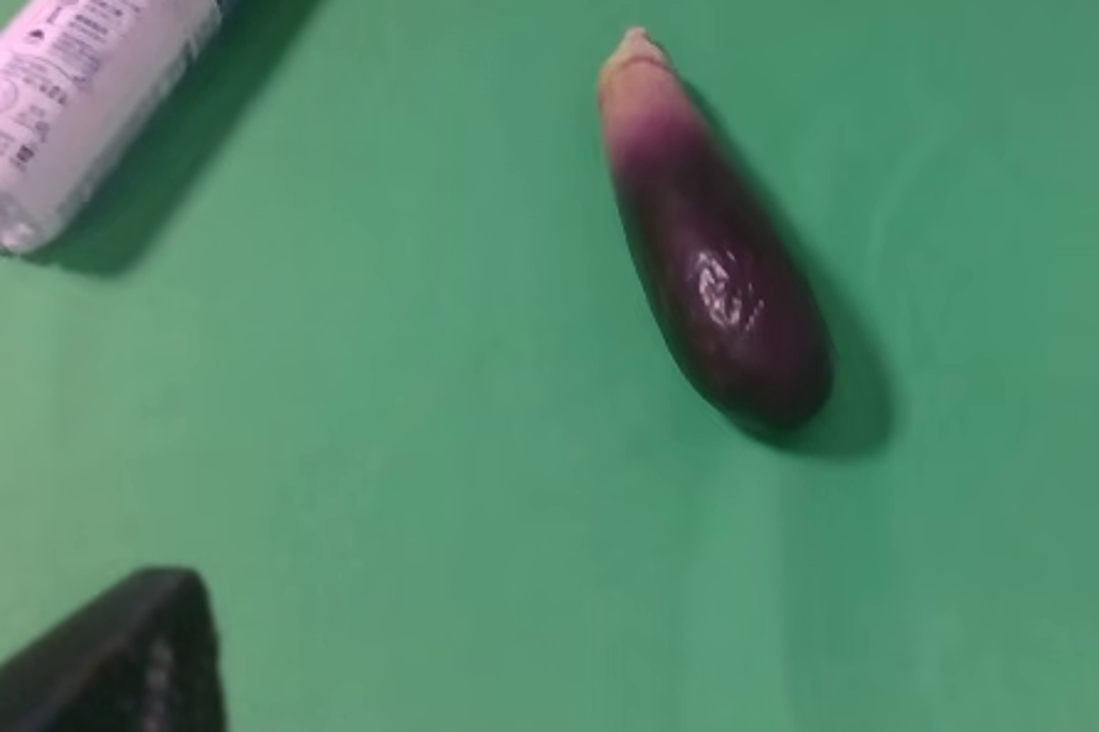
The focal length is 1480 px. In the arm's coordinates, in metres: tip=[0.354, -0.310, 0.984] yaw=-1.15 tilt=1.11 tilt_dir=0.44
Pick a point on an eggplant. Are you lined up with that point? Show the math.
Eggplant: pixel (713, 240)
Where the gripper would land if lowered vertically: below the picture
Error right in the picture ≈ -0.014 m
Error up in the picture ≈ 0.210 m
Picture right, in the arm's axes = (cos(yaw), sin(yaw)) = (cos(-1.15), sin(-1.15)) = (0.408, -0.913)
Picture up, in the arm's axes = (-sin(yaw), cos(yaw)) = (0.913, 0.408)
Move = error right × picture right + error up × picture up = -0.014 × (0.408, -0.913) + 0.210 × (0.913, 0.408) = (0.186, 0.098) m
Target = tip + move = (0.354, -0.310) + (0.186, 0.098) = (0.540, -0.212) m
Distance to move = √(0.186² + 0.098²) = 0.210 m
Lined up (within 0.02 m)? 0.210 ≥ 0.02, so no
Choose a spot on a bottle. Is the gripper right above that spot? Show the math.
Bottle: pixel (117, 20)
Where the gripper would land if lowered vertically: below the picture
Error right in the picture ≈ -0.198 m
Error up in the picture ≈ 0.300 m
Picture right, in the arm's axes = (cos(yaw), sin(yaw)) = (cos(-1.15), sin(-1.15)) = (0.408, -0.913)
Picture up, in the arm's axes = (-sin(yaw), cos(yaw)) = (0.913, 0.408)
Move = error right × picture right + error up × picture up = -0.198 × (0.408, -0.913) + 0.300 × (0.913, 0.408) = (0.193, 0.303) m
Target = tip + move = (0.354, -0.310) + (0.193, 0.303) = (0.547, -0.007) m
Distance to move = √(0.193² + 0.303²) = 0.359 m
Lined up (within 0.02 m)? 0.359 ≥ 0.02, so no
